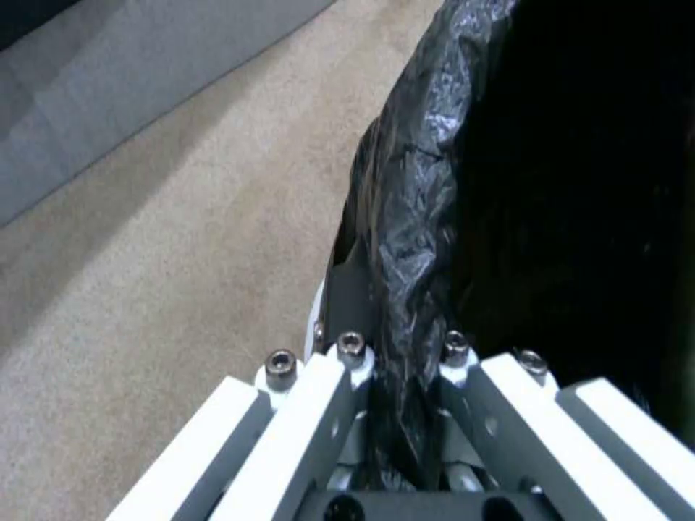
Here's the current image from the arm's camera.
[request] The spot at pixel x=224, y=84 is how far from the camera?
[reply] Roughly 63.7 centimeters.
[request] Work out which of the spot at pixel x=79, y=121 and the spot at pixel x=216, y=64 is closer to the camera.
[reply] The spot at pixel x=79, y=121 is closer.
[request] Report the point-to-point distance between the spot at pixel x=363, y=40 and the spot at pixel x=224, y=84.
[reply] Roughly 29.4 centimeters.
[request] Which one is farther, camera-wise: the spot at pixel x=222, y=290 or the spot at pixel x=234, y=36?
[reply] The spot at pixel x=234, y=36 is the farther one.
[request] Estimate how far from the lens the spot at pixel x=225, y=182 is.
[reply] Looks like 54.8 centimeters.
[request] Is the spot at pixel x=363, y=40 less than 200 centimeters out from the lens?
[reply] Yep
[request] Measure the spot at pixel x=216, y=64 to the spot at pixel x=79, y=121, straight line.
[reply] Best guess: 22.4 centimeters.
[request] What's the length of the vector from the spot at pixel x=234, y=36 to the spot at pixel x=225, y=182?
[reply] Roughly 21.6 centimeters.
